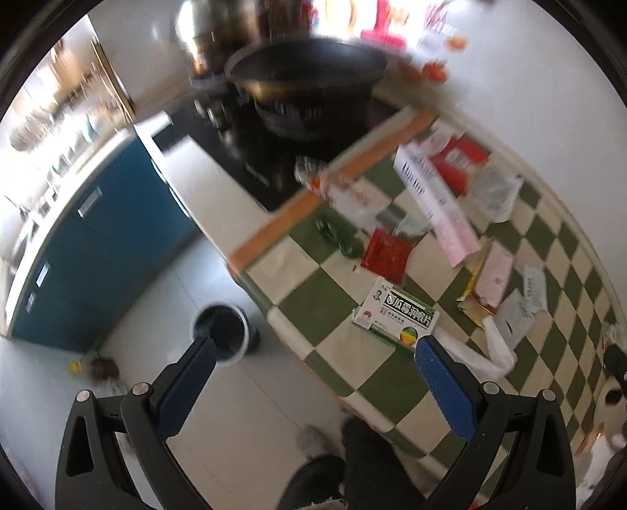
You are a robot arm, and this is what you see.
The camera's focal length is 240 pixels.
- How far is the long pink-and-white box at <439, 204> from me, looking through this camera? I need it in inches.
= 11.7
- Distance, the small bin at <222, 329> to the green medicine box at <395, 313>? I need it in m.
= 0.834
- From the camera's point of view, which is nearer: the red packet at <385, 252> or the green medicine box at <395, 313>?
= green medicine box
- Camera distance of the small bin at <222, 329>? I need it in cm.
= 92.2
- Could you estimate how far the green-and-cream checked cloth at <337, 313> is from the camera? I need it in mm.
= 296
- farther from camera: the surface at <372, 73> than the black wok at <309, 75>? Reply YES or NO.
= NO.
